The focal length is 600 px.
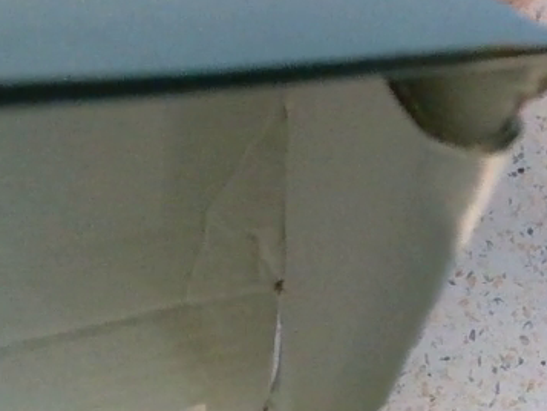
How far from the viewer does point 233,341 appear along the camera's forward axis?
0.489 ft

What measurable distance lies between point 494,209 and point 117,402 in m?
0.124

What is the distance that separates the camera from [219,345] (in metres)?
0.148

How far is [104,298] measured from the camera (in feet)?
0.454

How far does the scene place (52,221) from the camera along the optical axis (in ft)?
0.431

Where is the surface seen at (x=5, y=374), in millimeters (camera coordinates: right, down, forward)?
(-58, 37, 132)

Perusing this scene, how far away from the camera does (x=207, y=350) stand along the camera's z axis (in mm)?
147

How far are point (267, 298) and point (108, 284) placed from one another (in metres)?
0.039

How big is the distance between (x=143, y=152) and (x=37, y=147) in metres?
0.021

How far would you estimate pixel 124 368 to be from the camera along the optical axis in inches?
5.55

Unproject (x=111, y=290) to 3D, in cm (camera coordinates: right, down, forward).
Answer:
(-3.7, 2.0, 13.9)

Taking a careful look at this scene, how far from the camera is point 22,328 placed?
13.2cm

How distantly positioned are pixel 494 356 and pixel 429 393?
2.5 cm

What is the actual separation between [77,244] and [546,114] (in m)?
0.158

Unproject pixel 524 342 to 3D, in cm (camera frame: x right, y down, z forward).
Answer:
(7.8, 4.2, 17.8)

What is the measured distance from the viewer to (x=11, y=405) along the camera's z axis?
0.133 metres

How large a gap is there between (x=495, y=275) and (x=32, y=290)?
130 millimetres

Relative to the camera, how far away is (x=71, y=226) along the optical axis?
133 mm
